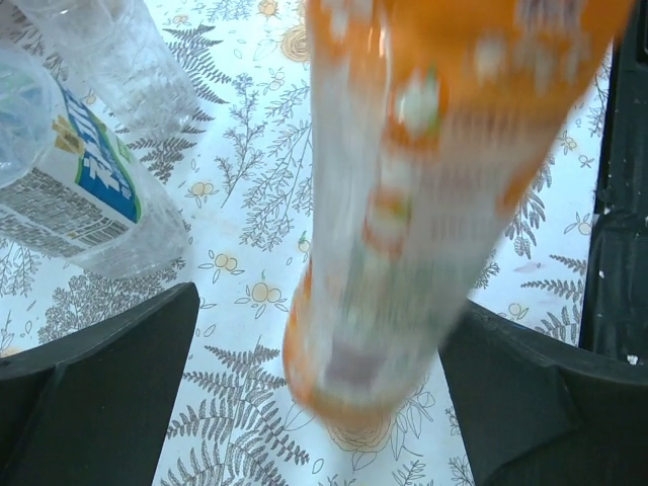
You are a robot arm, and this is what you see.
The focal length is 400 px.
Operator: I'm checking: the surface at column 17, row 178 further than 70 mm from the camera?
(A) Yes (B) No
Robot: A
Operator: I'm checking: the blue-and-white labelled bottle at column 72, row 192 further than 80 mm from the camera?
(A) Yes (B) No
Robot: A
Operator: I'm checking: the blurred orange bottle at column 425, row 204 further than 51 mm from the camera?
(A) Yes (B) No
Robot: A
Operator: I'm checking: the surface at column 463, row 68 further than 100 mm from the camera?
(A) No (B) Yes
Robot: A
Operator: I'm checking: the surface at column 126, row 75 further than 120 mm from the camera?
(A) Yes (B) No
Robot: A
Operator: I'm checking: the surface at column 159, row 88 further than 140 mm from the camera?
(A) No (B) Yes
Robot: B
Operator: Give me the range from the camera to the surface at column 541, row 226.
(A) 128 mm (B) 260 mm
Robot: B
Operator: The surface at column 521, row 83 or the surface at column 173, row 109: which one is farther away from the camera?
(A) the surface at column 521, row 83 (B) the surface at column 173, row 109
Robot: B
